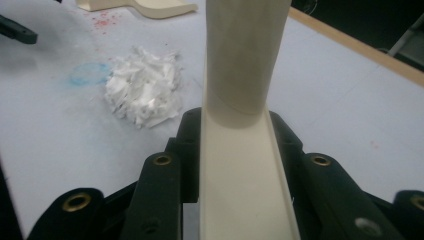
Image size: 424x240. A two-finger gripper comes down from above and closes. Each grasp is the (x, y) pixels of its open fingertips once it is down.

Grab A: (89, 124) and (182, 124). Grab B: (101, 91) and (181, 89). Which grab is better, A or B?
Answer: B

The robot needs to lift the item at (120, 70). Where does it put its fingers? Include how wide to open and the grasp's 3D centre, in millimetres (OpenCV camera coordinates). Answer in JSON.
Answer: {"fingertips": [[104, 83], [184, 88]], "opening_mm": 90, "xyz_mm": [-76, -38, 248]}

